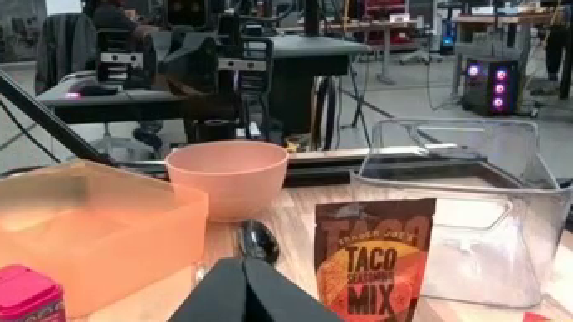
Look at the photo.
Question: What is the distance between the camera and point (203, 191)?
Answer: roughly 0.560 metres

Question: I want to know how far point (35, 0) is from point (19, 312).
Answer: roughly 4.555 metres

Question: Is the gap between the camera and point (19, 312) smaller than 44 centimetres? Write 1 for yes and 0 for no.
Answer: 1

